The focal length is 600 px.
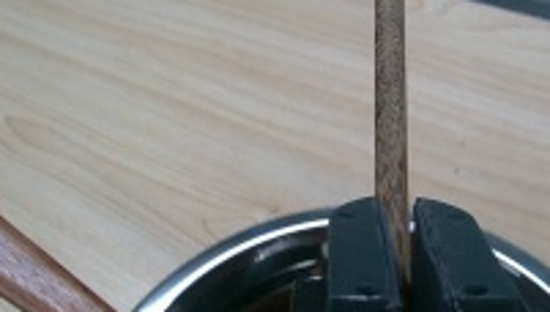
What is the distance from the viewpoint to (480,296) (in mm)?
71

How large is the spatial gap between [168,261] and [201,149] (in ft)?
0.19

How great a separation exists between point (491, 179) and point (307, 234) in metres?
0.10

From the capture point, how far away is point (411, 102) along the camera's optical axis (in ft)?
0.89

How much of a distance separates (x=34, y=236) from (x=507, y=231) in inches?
7.33

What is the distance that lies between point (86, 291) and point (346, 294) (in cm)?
9.6

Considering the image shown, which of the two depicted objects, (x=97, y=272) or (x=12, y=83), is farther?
(x=12, y=83)

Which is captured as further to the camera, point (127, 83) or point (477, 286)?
point (127, 83)

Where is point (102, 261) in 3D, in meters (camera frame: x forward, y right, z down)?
(0.234, -0.065, 0.041)

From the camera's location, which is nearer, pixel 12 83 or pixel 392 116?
pixel 392 116

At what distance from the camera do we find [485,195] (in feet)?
0.74

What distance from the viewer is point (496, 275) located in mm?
75

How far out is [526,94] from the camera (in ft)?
0.86

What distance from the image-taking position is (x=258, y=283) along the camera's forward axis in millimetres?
168

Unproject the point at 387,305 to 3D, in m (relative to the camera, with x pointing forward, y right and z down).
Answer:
(0.074, 0.014, 0.019)

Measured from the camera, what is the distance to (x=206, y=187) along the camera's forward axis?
0.25 meters

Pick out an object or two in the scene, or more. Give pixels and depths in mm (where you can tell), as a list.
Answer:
- wooden spoon (15,258): 151 mm
- steel bowl (548,286): 138 mm
- thin wooden stick (389,58)

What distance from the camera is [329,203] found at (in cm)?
23.7
